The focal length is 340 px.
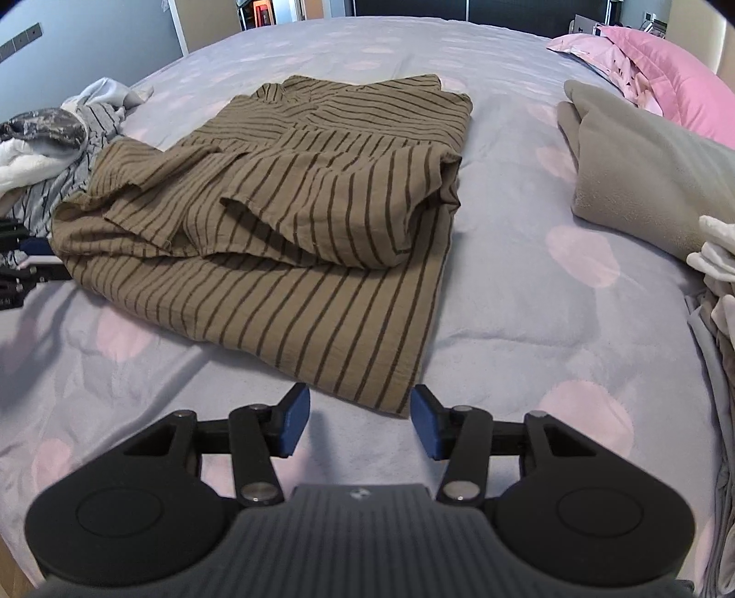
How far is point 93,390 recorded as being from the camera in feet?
0.595

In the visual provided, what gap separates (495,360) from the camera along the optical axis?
0.595 ft

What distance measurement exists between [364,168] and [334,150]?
0.109 meters

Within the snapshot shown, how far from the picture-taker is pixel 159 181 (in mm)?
218

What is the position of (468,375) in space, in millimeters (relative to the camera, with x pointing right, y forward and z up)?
(57, 178, -35)

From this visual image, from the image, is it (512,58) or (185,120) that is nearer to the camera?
(185,120)

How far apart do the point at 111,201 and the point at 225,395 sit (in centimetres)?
19.8

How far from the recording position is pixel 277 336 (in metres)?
0.175

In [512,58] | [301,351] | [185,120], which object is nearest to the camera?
[301,351]

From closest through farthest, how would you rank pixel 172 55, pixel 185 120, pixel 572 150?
pixel 572 150 → pixel 185 120 → pixel 172 55

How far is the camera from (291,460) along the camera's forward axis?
15.8cm

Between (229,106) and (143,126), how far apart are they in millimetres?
243

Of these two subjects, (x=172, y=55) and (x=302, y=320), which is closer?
(x=302, y=320)

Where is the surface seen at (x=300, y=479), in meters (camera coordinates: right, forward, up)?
(-0.031, 0.152, -0.082)

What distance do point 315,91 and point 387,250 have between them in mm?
338

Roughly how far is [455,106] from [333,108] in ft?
0.427

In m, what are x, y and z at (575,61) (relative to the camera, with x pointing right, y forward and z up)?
(0.592, 0.622, 0.694)

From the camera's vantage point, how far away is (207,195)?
0.210 meters

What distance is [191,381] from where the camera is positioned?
0.185 metres

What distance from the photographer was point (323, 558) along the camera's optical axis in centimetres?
4.0

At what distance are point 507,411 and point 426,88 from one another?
38.0 cm

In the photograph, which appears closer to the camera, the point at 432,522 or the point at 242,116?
the point at 432,522

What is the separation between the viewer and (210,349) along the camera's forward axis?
0.196 meters
